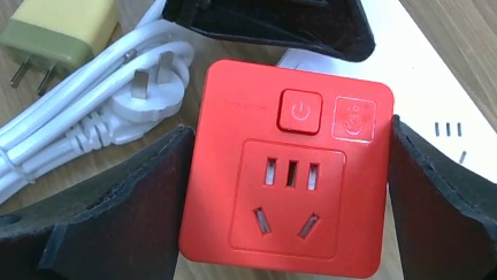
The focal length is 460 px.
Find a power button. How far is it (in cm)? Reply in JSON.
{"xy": [299, 113], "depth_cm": 13.7}
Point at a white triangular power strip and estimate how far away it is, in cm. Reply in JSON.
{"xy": [435, 106], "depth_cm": 23.2}
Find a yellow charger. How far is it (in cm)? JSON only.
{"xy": [62, 25], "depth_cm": 23.4}
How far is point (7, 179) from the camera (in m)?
0.194
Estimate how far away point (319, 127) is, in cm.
13.7
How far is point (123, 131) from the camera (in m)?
0.216
